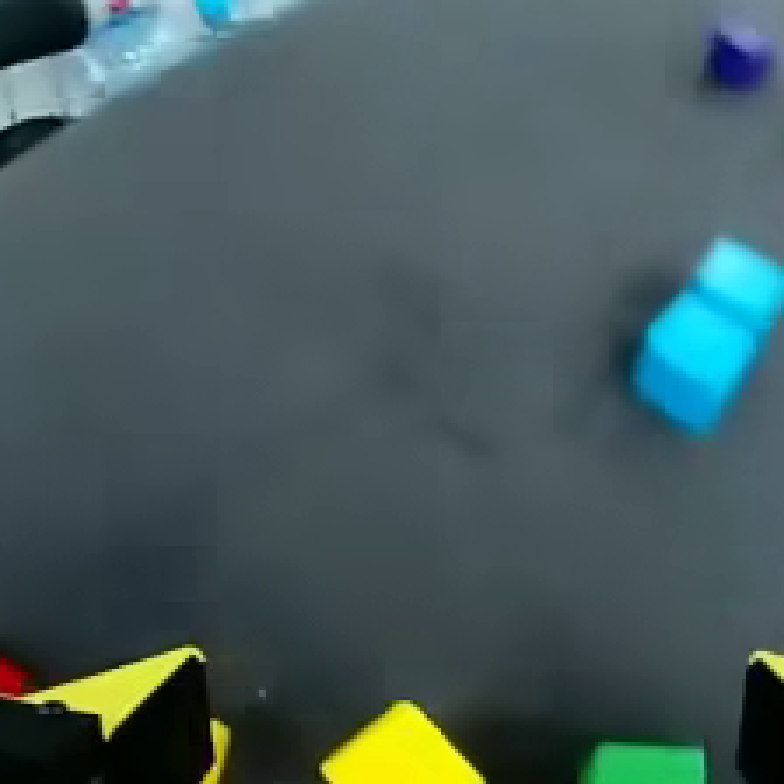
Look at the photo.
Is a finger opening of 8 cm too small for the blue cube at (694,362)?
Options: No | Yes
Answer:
No
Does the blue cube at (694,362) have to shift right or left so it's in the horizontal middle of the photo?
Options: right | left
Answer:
left
